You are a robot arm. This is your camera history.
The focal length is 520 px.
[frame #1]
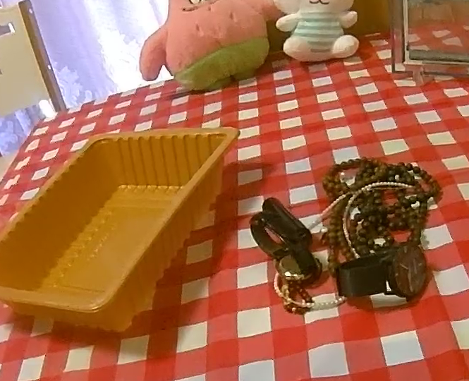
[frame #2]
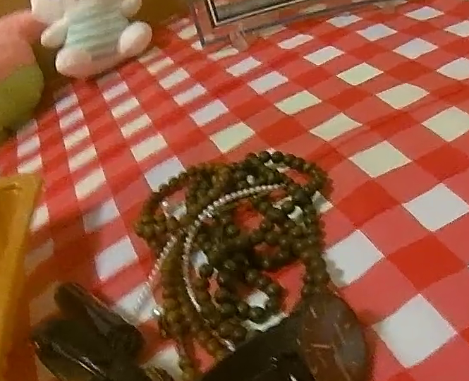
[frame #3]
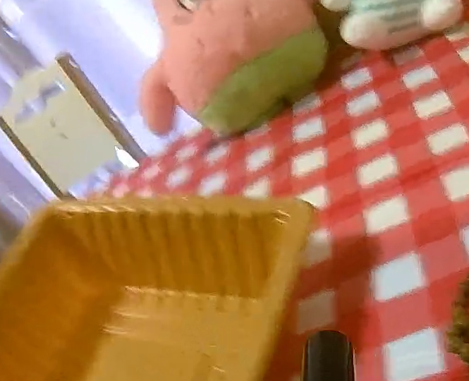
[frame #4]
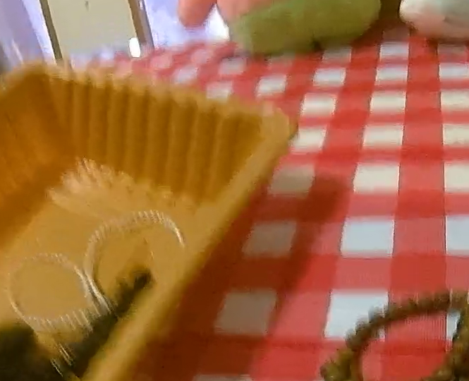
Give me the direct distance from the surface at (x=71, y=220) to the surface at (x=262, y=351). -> Approximately 0.163 m
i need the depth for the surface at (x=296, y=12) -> Approximately 0.474 m
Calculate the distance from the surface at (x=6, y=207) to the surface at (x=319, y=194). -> Approximately 0.206 m
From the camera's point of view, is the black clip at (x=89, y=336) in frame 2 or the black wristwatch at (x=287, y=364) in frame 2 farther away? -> The black clip
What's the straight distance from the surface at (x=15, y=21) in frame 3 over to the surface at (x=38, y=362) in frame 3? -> Approximately 1.424 m
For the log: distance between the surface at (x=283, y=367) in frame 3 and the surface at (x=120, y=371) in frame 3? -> Approximately 0.116 m
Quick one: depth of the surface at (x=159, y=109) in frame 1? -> Approximately 0.830 m
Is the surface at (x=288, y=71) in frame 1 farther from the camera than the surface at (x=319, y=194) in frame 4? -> Yes
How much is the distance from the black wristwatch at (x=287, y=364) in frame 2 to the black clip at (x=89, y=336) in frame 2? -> Approximately 0.104 m
